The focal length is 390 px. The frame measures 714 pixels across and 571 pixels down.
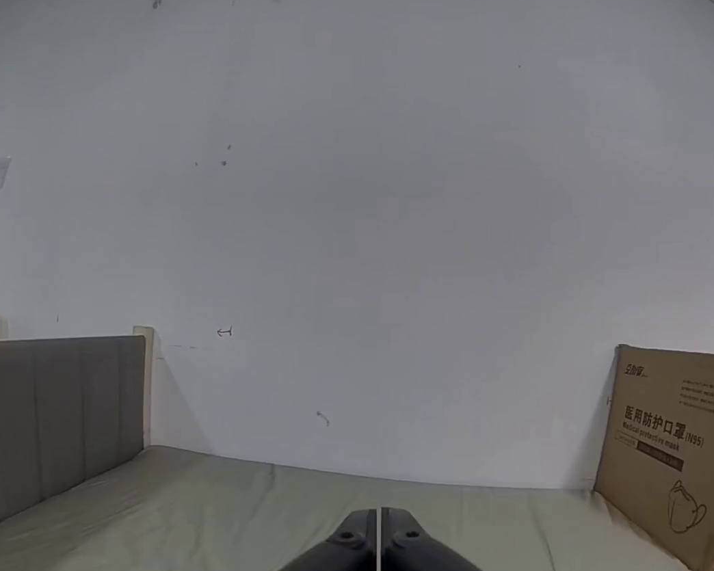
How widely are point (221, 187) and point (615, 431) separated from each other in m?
1.49

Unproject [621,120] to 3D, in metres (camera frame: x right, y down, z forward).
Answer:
(0.958, -0.664, 1.166)

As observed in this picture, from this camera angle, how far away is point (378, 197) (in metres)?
1.18

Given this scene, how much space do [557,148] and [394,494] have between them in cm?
121.2

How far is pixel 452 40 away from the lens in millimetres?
1237

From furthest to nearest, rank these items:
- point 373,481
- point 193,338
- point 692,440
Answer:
point 193,338, point 373,481, point 692,440

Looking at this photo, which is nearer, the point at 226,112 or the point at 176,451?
the point at 176,451

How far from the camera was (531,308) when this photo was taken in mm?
1114

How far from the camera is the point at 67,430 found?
714 mm

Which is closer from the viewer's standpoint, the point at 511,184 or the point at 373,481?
the point at 373,481

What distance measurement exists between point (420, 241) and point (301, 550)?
88.2cm

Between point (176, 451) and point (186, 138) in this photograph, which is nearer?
point (176, 451)

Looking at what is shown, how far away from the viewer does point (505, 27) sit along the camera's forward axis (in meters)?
1.24

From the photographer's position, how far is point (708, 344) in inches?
41.60

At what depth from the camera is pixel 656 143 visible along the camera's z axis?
3.765ft

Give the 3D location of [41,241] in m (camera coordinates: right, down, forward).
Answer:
(-1.253, -0.235, 1.234)

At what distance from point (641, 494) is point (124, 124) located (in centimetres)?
211.6

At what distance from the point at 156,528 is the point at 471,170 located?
1.27 meters

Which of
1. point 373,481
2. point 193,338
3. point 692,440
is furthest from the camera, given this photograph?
point 193,338

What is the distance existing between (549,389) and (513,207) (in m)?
0.58

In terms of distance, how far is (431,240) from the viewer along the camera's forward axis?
45.44 inches

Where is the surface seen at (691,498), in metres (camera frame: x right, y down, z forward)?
(0.782, 0.457, 0.578)

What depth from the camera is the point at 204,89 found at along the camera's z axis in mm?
1263
